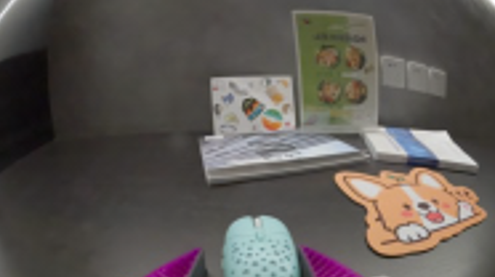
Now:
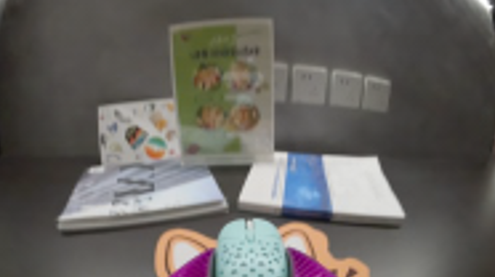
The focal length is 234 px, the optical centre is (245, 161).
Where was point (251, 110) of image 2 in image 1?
[361, 87]
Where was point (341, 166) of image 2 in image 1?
[426, 136]
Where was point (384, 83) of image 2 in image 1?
[442, 74]
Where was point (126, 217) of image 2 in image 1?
[290, 164]
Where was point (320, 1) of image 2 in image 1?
[394, 5]
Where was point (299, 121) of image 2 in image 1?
[388, 101]
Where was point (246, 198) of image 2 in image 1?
[380, 150]
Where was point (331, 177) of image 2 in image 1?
[424, 142]
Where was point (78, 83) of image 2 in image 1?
[179, 57]
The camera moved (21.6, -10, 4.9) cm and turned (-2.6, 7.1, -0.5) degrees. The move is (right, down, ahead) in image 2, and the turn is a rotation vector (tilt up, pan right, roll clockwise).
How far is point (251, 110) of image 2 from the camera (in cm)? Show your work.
In image 1: (361, 87)
Lens distortion: too large to triangulate
Estimated depth ≈ 48.4 cm
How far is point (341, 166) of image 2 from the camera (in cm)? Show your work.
In image 1: (426, 136)
Lens distortion: too large to triangulate
Estimated depth ≈ 49.7 cm
